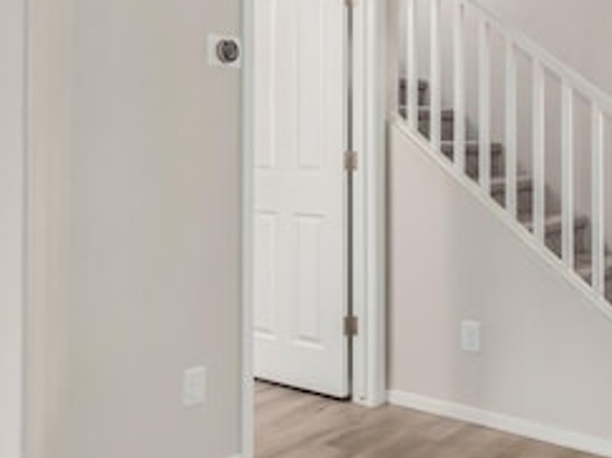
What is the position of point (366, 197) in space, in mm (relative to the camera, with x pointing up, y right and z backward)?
(151, 281, -3452)

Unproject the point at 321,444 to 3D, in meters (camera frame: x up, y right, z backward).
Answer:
(-0.83, 0.08, -3.19)

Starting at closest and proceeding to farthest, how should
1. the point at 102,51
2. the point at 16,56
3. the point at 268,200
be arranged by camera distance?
the point at 16,56 → the point at 102,51 → the point at 268,200

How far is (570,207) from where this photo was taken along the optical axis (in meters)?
3.02

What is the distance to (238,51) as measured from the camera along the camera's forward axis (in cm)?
277

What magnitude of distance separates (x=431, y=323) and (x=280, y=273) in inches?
31.5

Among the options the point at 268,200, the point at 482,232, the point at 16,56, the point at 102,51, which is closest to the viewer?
the point at 16,56

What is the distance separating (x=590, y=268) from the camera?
3288 millimetres

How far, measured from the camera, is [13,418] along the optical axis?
2045mm

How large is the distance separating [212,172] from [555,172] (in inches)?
78.4

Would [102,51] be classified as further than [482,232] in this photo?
No

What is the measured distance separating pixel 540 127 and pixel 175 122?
1481mm

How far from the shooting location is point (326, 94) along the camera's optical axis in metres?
3.50

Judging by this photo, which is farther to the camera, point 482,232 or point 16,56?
point 482,232

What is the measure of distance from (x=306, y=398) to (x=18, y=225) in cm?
203

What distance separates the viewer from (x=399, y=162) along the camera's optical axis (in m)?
3.45

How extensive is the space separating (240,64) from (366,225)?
3.38 feet

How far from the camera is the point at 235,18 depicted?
275 cm

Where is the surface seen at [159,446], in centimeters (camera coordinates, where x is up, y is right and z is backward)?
(-69, -45, -270)

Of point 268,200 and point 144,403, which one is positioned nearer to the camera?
point 144,403

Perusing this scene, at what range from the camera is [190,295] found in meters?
2.74

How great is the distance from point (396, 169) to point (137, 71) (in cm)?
139

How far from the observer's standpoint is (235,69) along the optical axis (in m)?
2.78
